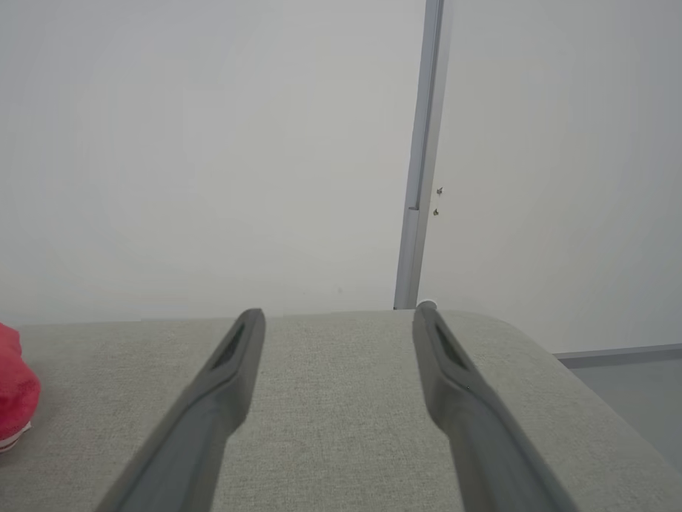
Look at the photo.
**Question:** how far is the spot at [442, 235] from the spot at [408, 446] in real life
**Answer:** 48.5 cm.

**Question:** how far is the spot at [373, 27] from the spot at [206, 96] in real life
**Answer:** 25.1 cm.

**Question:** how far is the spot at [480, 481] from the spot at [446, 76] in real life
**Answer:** 64.3 cm.

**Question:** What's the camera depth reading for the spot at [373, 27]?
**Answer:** 50.8 cm.

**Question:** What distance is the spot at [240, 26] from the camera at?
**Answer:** 47.3 cm.

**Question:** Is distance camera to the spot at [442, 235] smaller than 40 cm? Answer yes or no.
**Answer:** No.

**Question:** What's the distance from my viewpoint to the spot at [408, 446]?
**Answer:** 27.9 cm.

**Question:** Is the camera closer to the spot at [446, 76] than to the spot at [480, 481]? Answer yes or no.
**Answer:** No.

